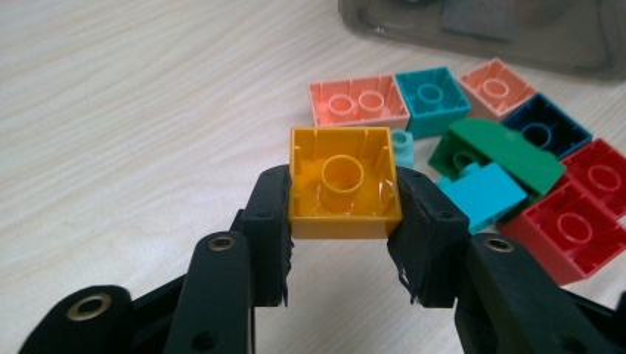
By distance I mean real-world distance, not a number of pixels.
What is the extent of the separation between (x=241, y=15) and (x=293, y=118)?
10.9 centimetres

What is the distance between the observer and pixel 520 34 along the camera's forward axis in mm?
220

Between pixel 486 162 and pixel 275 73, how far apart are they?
136mm

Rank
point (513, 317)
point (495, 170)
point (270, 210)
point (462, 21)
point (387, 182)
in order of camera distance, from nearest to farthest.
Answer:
point (513, 317)
point (270, 210)
point (387, 182)
point (495, 170)
point (462, 21)

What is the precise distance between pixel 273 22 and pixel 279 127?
3.87 inches

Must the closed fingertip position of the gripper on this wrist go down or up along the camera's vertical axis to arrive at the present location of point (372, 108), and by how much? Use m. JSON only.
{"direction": "up", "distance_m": 0.045}

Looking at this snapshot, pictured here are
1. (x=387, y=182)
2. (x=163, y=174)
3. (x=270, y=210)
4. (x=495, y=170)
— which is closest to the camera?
(x=270, y=210)

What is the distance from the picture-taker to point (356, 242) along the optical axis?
0.15 metres

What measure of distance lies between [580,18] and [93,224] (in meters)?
0.34

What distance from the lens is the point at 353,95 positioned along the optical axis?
0.577ft

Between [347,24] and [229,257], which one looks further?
[347,24]

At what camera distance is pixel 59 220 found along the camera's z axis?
6.24 inches

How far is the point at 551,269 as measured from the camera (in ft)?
0.44

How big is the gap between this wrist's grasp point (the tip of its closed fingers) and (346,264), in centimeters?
4.7

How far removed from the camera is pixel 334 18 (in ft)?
0.78

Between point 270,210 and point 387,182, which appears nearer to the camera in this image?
point 270,210

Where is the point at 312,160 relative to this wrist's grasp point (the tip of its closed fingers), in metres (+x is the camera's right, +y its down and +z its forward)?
(-0.010, -0.014, 0.005)

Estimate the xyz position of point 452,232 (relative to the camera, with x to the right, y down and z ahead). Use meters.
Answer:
(0.032, 0.013, 0.073)

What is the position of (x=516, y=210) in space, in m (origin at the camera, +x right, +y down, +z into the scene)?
(0.091, 0.015, 0.143)

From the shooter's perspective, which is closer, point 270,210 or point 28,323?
point 270,210

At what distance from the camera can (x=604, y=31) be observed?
22.4cm

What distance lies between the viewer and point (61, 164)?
175 millimetres

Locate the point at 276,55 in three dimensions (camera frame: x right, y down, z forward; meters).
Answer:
(-0.024, -0.083, 0.217)

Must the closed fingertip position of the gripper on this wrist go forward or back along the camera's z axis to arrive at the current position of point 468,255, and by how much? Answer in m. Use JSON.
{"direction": "back", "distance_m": 0.043}

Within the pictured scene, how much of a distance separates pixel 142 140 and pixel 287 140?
8.3cm

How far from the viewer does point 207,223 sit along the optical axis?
0.16 meters

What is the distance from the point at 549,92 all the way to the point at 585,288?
0.398 ft
